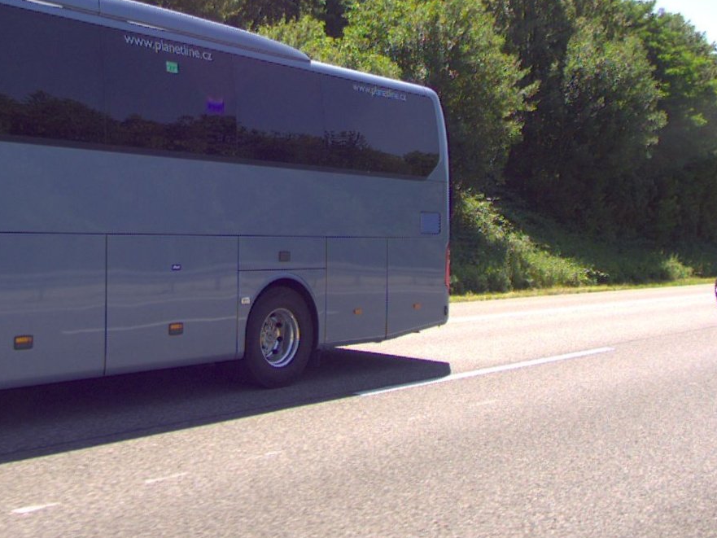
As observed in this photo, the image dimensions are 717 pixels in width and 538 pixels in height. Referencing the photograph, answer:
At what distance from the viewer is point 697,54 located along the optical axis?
1896 inches

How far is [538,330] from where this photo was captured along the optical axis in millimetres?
14642

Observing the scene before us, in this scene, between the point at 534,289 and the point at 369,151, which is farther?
the point at 534,289

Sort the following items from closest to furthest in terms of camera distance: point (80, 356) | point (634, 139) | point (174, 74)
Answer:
point (80, 356), point (174, 74), point (634, 139)

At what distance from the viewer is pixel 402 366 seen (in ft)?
32.5

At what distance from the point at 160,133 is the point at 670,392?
18.5 ft

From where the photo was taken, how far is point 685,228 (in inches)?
1935

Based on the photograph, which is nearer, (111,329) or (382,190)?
(111,329)

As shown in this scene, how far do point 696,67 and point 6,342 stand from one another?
5057 cm

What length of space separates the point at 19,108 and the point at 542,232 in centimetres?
3231

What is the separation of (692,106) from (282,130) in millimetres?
44070

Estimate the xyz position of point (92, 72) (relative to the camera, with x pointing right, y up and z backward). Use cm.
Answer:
(-226, 162, -658)

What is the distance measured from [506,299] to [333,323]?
13.7m

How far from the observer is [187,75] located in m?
7.41

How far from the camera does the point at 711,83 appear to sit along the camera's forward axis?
163ft

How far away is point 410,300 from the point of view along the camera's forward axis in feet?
33.4

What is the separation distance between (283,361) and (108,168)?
2.84m

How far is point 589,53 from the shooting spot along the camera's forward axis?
38624mm

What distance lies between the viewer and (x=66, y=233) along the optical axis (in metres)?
6.29

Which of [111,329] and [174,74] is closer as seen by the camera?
[111,329]

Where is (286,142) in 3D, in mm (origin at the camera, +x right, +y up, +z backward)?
(-773, 1296, -8614)

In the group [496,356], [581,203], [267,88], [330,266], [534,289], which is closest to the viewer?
[267,88]

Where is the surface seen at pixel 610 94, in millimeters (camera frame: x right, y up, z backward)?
(10586, 7321, -37785)
